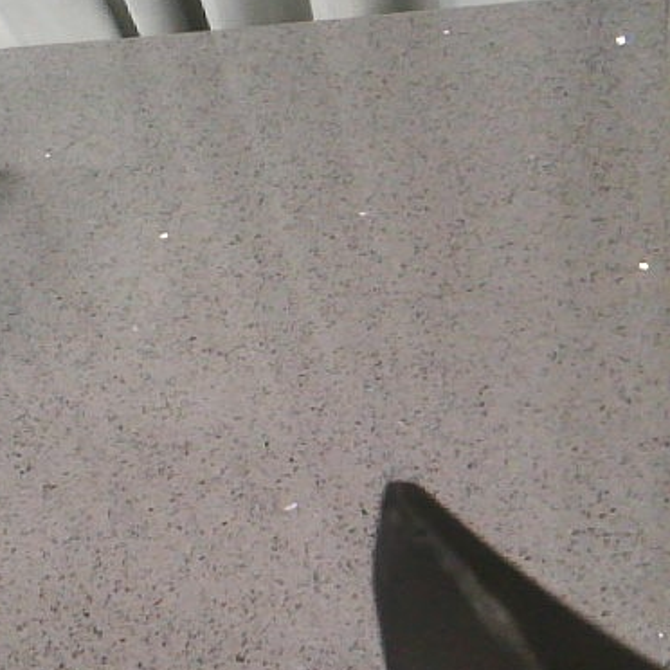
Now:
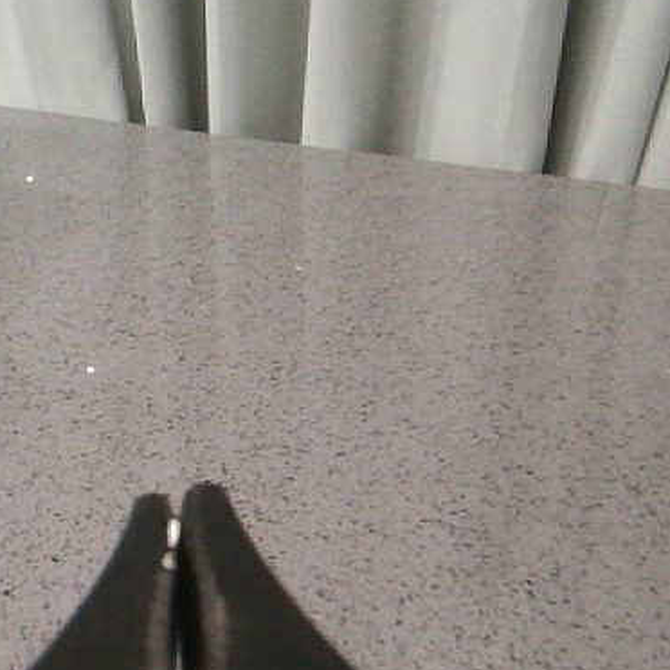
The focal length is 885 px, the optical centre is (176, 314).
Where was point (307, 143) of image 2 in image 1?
[320, 16]
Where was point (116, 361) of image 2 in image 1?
[215, 392]
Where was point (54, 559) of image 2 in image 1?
[238, 656]
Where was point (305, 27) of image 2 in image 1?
out of view
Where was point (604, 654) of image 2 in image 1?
out of view
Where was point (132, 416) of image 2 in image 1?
[254, 462]
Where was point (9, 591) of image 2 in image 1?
out of view
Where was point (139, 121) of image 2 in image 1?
[132, 34]
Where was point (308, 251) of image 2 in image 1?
[365, 185]
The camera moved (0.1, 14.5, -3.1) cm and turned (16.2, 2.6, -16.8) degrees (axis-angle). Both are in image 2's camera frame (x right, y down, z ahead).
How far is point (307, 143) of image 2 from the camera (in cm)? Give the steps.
In image 1: (320, 16)
Lens distortion: small
Corrected for the turn = (320, 16) rotated by (-16.2, -2.6, 16.8) degrees = (314, 320)
Shift in y = 320 - 143 = 177 px
Pixels from centre = 320 - 314 = 6 px
Depth = (focal length * move down - pixels from centre * move ahead) / shift = (885 * 14.5 - 6 * (-3.1)) / 177 = (12832.5 - (-18.6)) / 177 = 12851.1 / 177 = 72.6 cm
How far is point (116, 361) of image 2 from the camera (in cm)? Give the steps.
In image 1: (215, 392)
Lens distortion: small
Corrected for the turn = (215, 392) rotated by (-16.2, -2.6, 16.8) degrees = (112, 657)
Shift in y = 657 - 361 = 296 px
Pixels from centre = 657 - 314 = 343 px
Depth = (focal length * move down - pixels from centre * move ahead) / shift = (885 * 14.5 - 343 * (-3.1)) / 296 = (12832.5 - (-1063.3)) / 296 = 13895.8 / 296 = 46.9 cm
